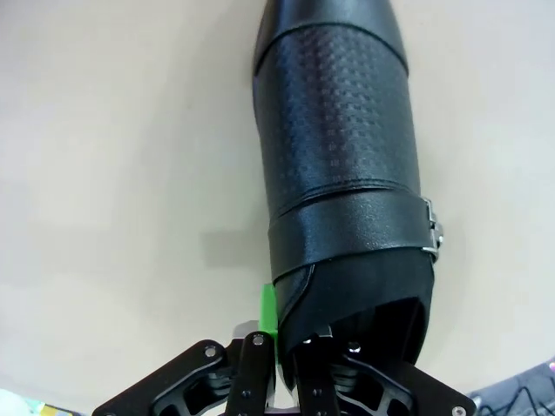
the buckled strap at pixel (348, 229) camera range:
10 cm
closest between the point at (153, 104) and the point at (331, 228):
the point at (331, 228)
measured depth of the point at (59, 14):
15 cm
